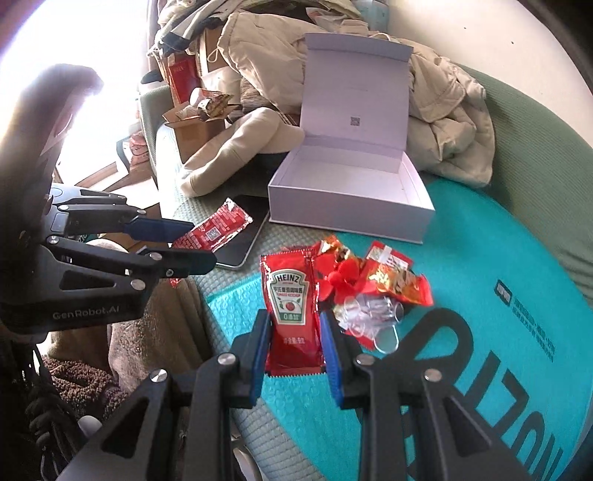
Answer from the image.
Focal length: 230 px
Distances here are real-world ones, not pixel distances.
> Pixel (463, 363) from pixel (454, 365), distance? Answer in a sentence.
The segment joining pixel (463, 363) and pixel (454, 365) has a length of 0.015 metres.
> Pixel (397, 262) from pixel (470, 273), distance? Answer in a sentence.
The segment joining pixel (397, 262) and pixel (470, 273) has a length of 0.124 metres.
> Pixel (159, 115) from pixel (201, 255), distance? Answer in a sentence.
The segment joining pixel (159, 115) and pixel (201, 255) has a length of 1.104 metres.
> distance camera pixel (397, 262)
Tell me briefly.
Pixel (397, 262) is at a depth of 0.266 metres.
> Pixel (159, 115) is how far from the camera? Answer in a sentence.
From the viewpoint of this photo, pixel (159, 115) is 0.797 metres away.
> Compare the depth of pixel (133, 263) and pixel (470, 273). Which is farther? Answer in a sentence.
When pixel (133, 263) and pixel (470, 273) are compared by camera distance, the farther is pixel (470, 273).
> distance camera pixel (463, 363)
Answer in a sentence.
In this image, the depth of pixel (463, 363) is roughly 0.177 metres.
> Camera-to-pixel (201, 255) range? Tell me briefly.
In camera coordinates, pixel (201, 255) has a depth of 0.143 metres.
